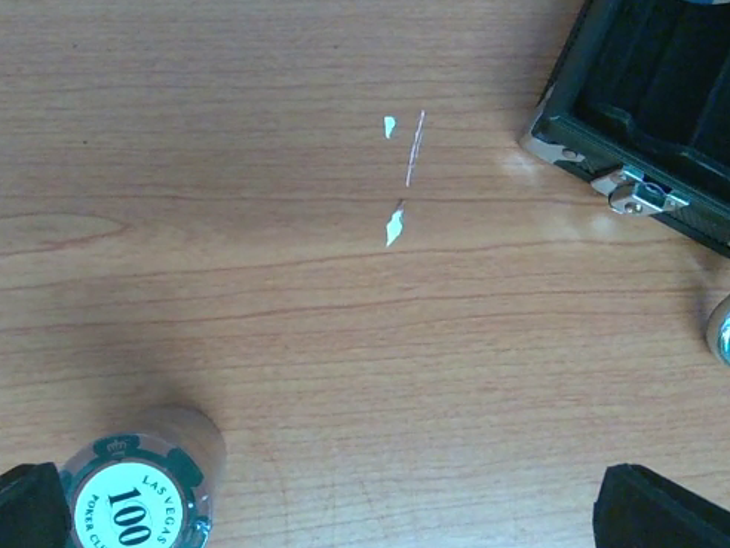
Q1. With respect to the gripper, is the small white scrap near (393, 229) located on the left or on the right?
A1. right

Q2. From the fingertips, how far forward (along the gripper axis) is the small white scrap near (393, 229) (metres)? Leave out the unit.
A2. 0.136

